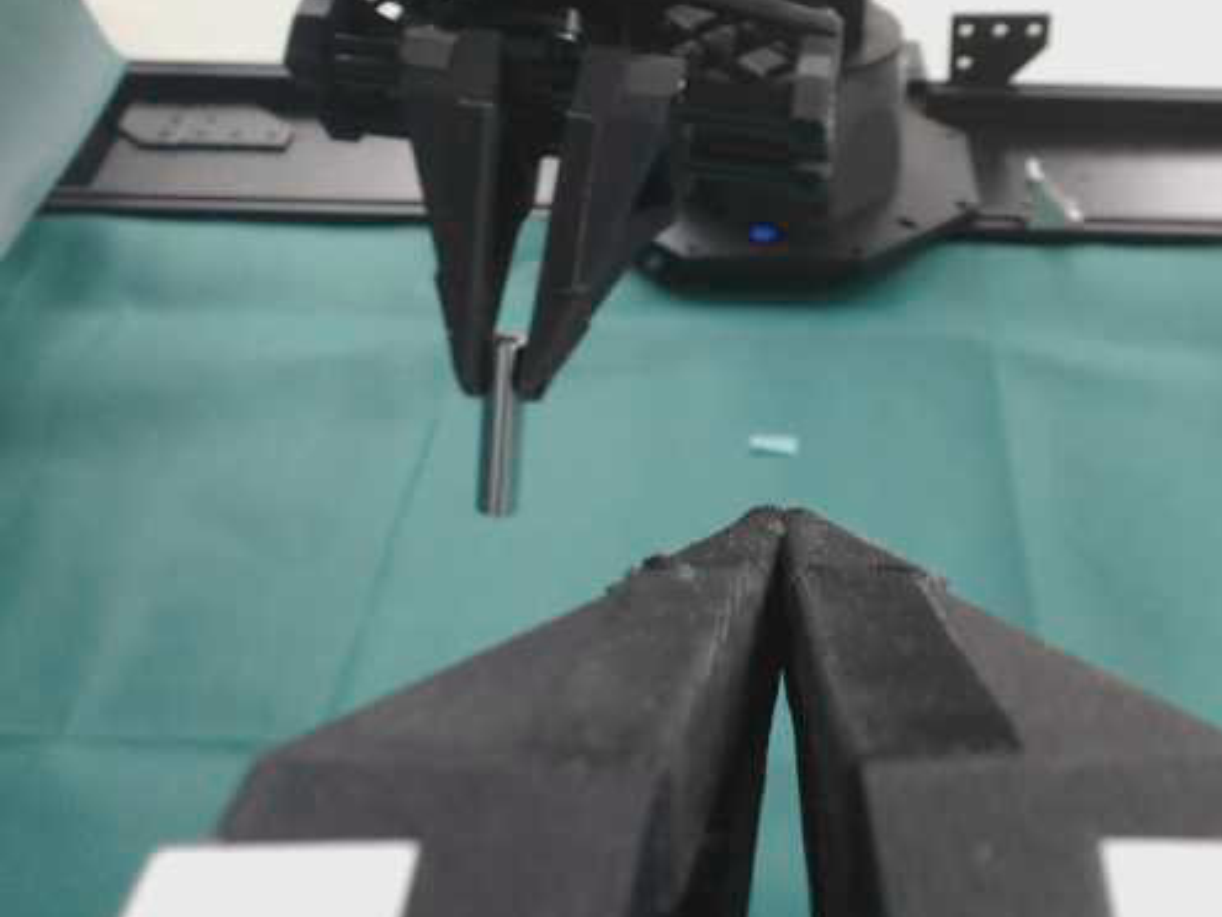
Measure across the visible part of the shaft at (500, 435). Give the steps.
True span ≈ 4.1 cm
Edge pixels: (496, 516), (506, 334)
Span in pixels = √((506 - 496)² + (516 - 334)²) = 182 px
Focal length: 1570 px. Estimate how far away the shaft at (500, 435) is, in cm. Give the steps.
Distance from the camera = focal length × true span / span in pixels = 1570 × 4.1 / 182 = 35.4 cm
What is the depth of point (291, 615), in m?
0.526
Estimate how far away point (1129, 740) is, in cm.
6.5
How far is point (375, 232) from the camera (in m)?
0.736
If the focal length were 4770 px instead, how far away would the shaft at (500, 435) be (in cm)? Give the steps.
Distance from the camera = focal length × true span / span in pixels = 4770 × 4.1 / 182 = 107.5 cm
